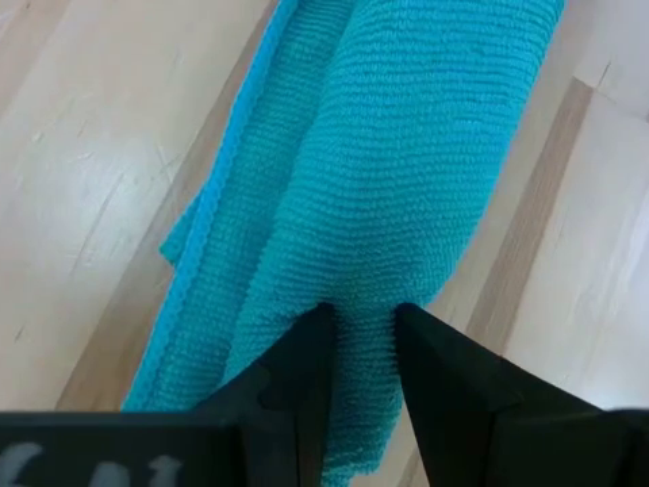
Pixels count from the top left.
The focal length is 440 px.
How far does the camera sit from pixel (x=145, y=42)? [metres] Roughly 0.109 metres.
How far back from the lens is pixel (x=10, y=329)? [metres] Roughly 0.103 metres.
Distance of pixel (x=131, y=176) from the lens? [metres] Roughly 0.108 metres.
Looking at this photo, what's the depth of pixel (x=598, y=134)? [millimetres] Roughly 129 millimetres.
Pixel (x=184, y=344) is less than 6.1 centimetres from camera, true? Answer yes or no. No.
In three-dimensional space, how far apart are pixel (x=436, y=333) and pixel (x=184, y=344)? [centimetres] Roughly 5.7 centimetres.
